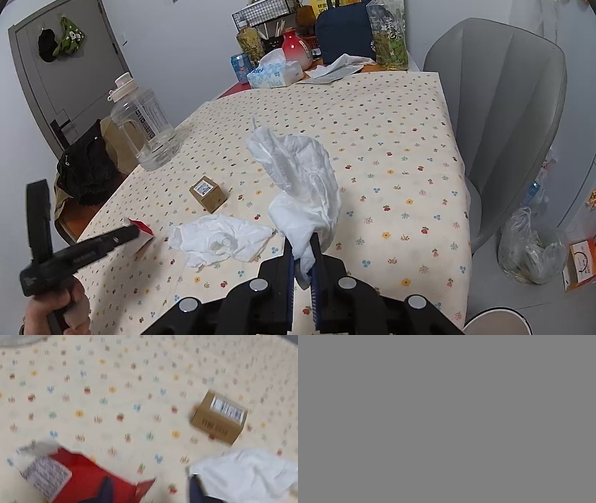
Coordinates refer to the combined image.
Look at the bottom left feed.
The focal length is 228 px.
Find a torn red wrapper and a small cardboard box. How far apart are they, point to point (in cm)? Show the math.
Torn red wrapper: pixel (90, 487), depth ≈ 15.4 cm
Small cardboard box: pixel (220, 416), depth ≈ 19.9 cm
Difference in the image plane ≈ 11.8 cm
Depth difference = 19.9 − 15.4 = 4.5 cm
Distance = √(difference in the image plane² + depth difference²) = √(11.8² + 4.5²) = 12.6 cm
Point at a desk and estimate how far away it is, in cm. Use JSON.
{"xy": [113, 365], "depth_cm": 25.9}
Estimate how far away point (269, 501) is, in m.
0.18
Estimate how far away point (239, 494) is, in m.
0.17
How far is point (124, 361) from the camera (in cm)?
26.9
